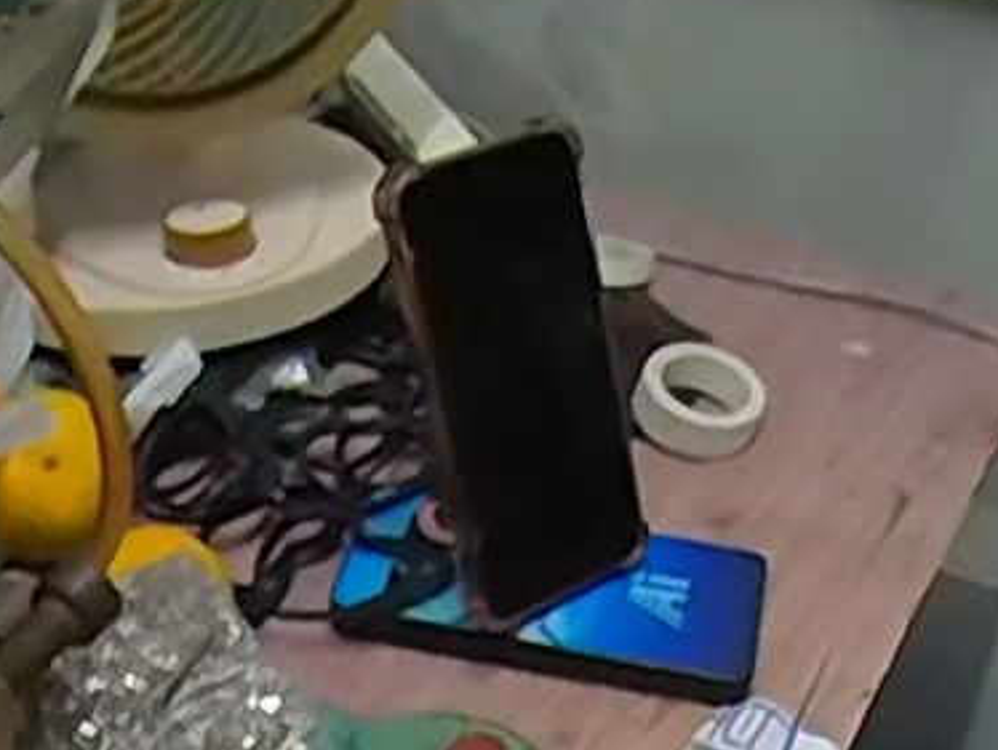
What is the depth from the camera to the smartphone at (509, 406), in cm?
57.5
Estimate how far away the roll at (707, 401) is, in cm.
69.7
